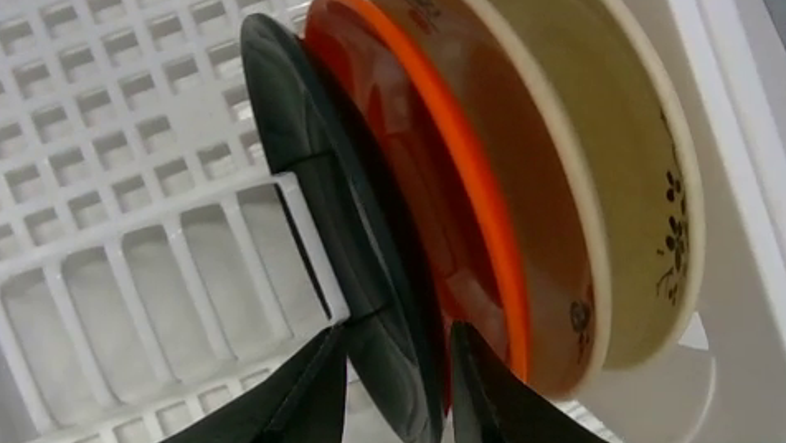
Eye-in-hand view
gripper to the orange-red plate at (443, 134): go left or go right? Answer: Looks like right.
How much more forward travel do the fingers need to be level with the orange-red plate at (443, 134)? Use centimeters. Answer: 3.7 cm more.
